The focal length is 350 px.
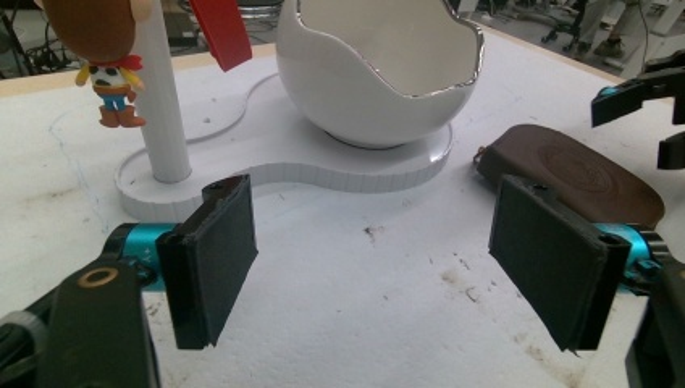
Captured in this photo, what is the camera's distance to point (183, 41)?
1886 millimetres

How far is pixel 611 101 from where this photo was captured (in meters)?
0.280

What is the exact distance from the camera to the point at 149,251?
7.7 cm

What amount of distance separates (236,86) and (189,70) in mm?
55

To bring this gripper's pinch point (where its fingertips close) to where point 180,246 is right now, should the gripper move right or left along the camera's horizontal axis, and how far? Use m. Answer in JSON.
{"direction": "left", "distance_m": 0.042}

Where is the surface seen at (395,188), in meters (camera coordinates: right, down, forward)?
(0.035, -0.004, 0.238)

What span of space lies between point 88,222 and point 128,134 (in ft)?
0.275

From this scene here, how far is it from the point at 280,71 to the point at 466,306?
6.99 inches

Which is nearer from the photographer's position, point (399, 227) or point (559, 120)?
point (399, 227)

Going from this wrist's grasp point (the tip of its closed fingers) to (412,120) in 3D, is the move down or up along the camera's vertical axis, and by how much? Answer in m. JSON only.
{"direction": "up", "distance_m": 0.051}

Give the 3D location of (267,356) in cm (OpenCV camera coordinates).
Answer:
(-3.2, 6.8, 14.7)

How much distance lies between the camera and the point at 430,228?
0.218 metres

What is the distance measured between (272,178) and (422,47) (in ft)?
0.513

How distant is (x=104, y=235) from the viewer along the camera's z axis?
0.180 m

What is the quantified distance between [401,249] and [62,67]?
1.838 meters

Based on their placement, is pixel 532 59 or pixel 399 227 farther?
pixel 532 59

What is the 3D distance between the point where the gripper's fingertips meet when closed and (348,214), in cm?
10.4

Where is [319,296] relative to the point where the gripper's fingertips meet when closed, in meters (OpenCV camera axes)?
(-0.021, 0.043, 0.058)

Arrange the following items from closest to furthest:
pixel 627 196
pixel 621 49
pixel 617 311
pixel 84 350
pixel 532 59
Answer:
pixel 84 350 < pixel 617 311 < pixel 627 196 < pixel 532 59 < pixel 621 49

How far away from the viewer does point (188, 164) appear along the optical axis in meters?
0.200

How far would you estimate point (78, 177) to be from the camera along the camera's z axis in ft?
0.680

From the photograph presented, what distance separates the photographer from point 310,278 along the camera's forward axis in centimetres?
17.9

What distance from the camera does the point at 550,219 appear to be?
0.081m

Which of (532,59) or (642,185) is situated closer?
(642,185)

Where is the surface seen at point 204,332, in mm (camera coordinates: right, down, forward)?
(-29, 29, 74)

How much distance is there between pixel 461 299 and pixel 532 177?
0.332 feet

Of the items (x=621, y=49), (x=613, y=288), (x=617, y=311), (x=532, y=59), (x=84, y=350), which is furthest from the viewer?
(x=621, y=49)
